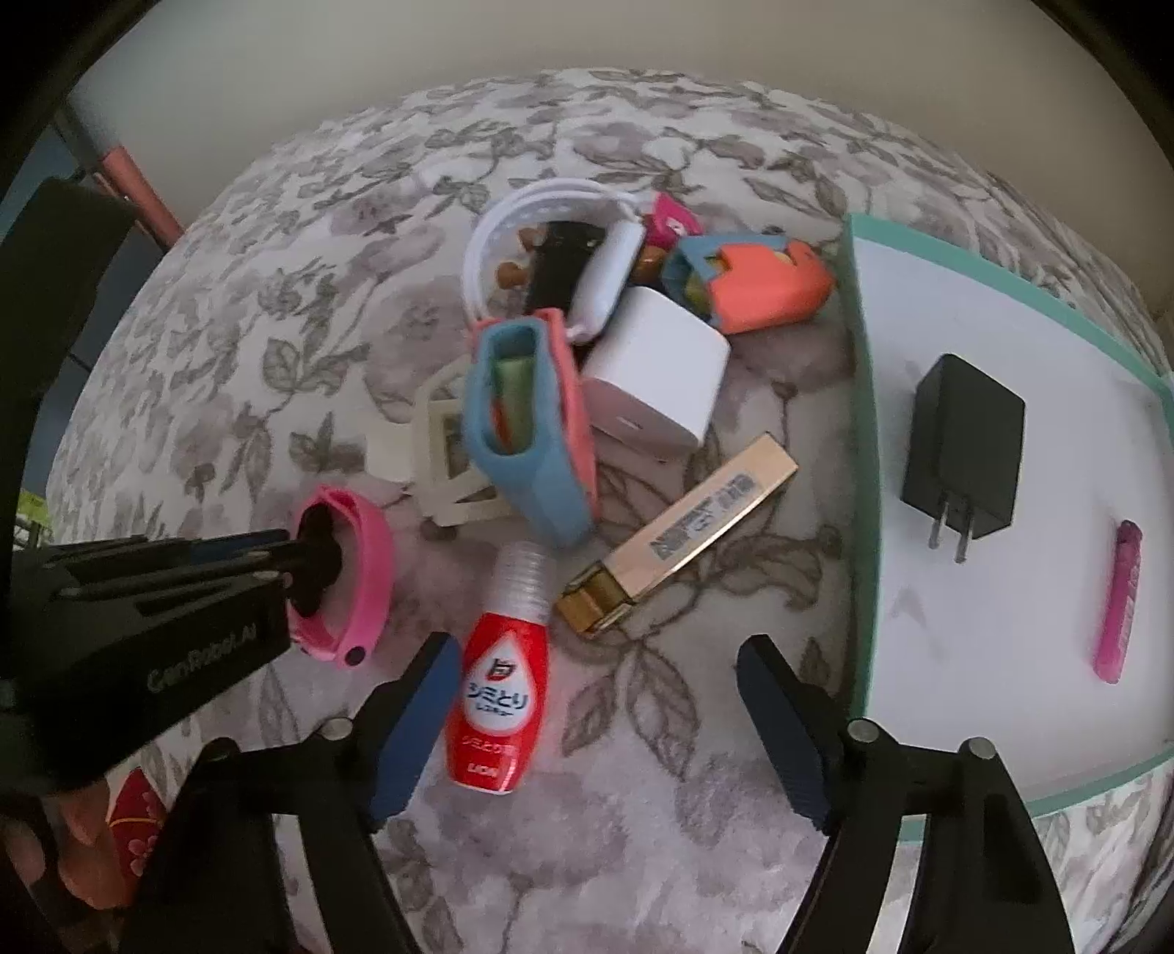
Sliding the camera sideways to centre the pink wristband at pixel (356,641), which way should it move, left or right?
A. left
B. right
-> A
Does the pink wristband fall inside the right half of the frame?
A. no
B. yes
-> A
